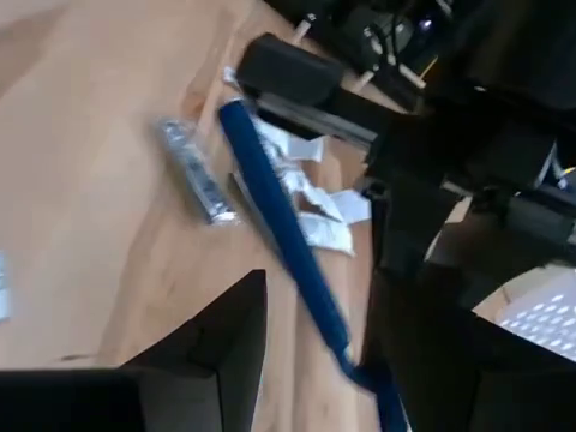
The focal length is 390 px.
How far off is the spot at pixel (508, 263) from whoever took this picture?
approx. 5.1 inches
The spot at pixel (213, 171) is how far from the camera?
approx. 10.0 inches
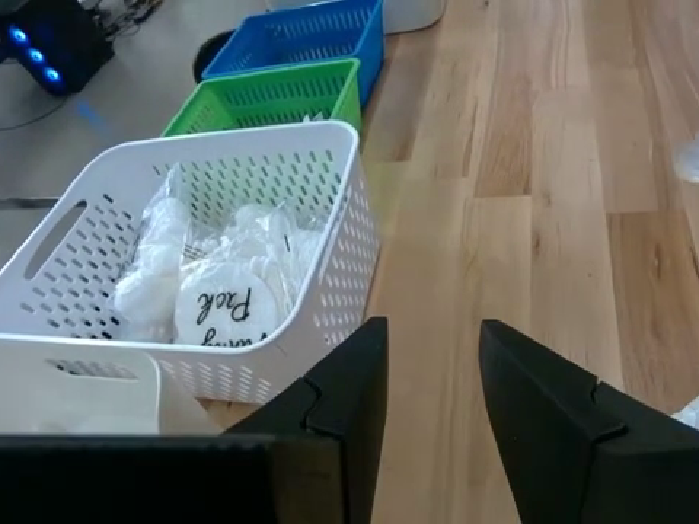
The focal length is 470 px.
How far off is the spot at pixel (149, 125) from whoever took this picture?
approx. 100.0 inches
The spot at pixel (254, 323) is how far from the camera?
approx. 10.1 inches
